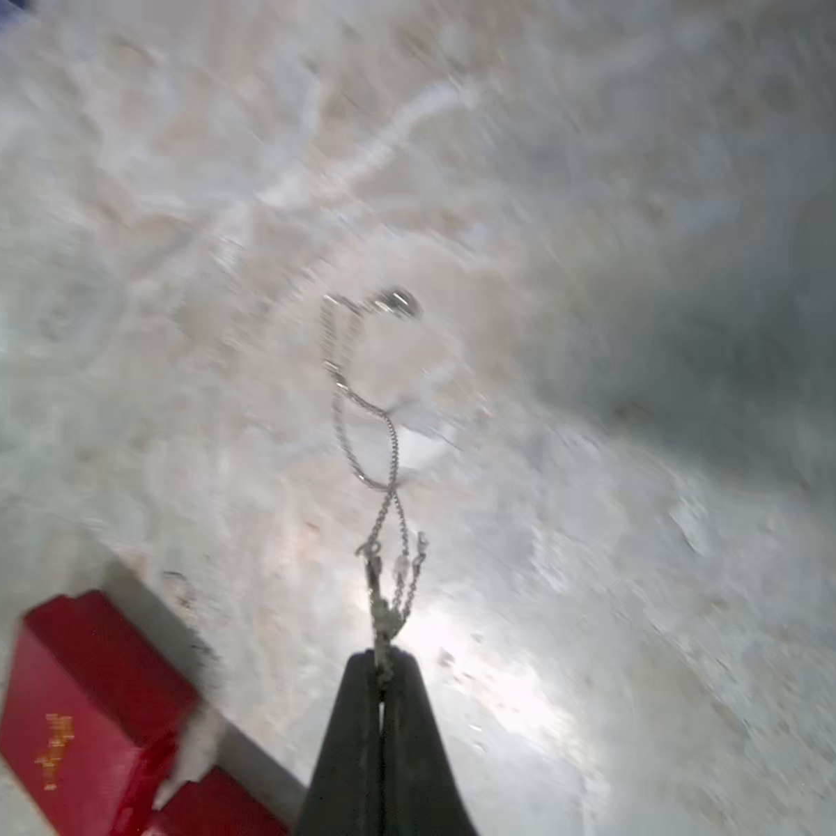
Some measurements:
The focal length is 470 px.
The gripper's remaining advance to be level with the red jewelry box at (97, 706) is 5.8 cm.
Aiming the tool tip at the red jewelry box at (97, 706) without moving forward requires 11.5 cm left and 9.8 cm down.
